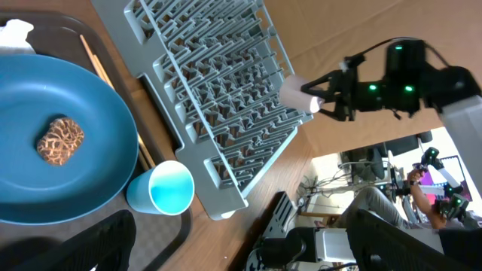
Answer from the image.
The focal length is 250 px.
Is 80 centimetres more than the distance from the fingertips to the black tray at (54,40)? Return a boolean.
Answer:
True
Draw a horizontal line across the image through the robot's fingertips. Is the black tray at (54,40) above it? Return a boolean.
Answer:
True
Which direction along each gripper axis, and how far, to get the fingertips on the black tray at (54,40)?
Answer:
Left: 27.5 centimetres, then up: 4.2 centimetres, then forward: 30.7 centimetres
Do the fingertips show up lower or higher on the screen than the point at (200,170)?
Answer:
Lower
